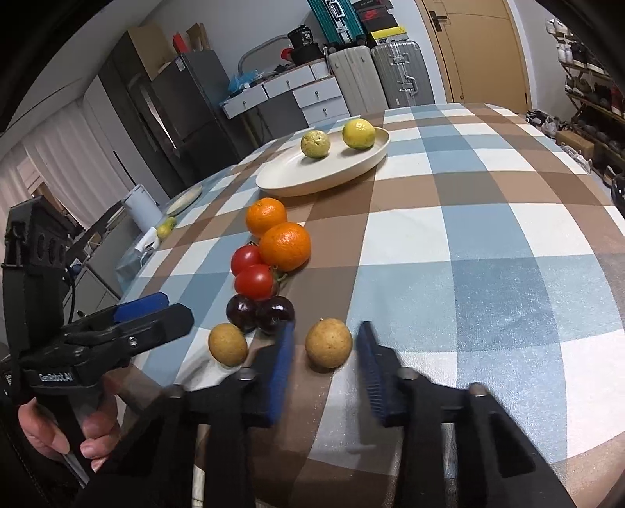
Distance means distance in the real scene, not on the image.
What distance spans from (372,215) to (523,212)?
161 millimetres

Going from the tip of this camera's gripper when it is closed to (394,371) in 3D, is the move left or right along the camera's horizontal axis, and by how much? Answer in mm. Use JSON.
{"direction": "right", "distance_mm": 27}

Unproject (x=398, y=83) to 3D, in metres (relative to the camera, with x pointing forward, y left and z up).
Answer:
(1.501, -0.635, 1.577)

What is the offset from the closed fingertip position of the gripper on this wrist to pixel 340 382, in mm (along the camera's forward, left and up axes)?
(8, -9, -33)

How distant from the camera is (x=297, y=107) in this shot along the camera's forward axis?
2.392 meters

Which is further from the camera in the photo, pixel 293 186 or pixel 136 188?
pixel 136 188

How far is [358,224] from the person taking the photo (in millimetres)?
238

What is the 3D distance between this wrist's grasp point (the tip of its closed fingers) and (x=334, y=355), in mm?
15

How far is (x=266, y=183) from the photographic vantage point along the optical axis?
0.371 metres

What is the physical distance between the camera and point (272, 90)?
175.1 centimetres

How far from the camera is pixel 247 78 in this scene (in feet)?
6.494

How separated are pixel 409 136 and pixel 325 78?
1.914 meters

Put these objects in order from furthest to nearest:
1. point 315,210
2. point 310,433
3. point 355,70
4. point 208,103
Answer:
point 208,103, point 355,70, point 315,210, point 310,433

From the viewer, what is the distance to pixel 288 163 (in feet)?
1.398

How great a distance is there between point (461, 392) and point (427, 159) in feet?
1.020

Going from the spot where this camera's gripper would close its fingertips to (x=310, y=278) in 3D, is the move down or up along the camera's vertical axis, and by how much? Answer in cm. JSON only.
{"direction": "up", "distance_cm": 2.9}

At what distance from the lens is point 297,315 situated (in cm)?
18.7

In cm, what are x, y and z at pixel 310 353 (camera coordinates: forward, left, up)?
(13.9, 0.8, -5.0)

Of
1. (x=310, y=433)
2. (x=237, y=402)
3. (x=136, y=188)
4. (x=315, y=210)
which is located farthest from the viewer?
(x=136, y=188)

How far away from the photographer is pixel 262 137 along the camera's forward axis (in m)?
2.748

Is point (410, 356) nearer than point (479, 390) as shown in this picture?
No

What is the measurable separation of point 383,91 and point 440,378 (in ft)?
7.277

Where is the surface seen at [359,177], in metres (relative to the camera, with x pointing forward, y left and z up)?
(0.310, -0.049, 0.127)

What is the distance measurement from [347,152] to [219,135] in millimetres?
2564

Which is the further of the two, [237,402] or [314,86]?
[314,86]

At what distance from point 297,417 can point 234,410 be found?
8.1 cm

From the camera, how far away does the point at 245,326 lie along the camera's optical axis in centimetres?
18.1
